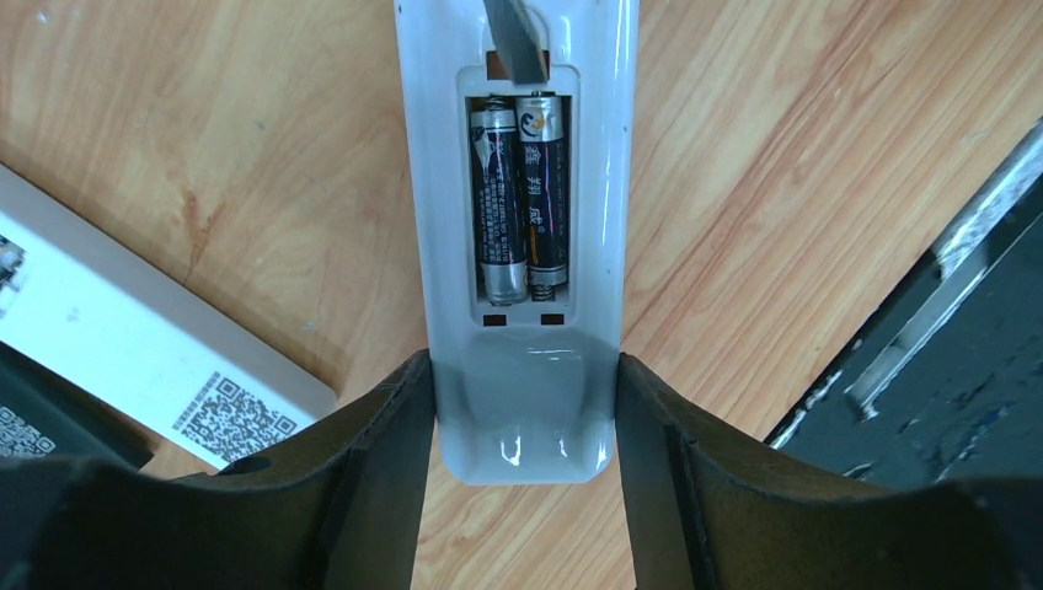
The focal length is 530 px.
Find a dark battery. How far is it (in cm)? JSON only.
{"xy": [541, 116], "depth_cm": 11.1}
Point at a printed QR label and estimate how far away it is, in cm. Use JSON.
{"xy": [226, 423], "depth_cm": 15.9}
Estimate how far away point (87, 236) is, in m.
0.151
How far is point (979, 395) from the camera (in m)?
0.189
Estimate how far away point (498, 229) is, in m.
0.119
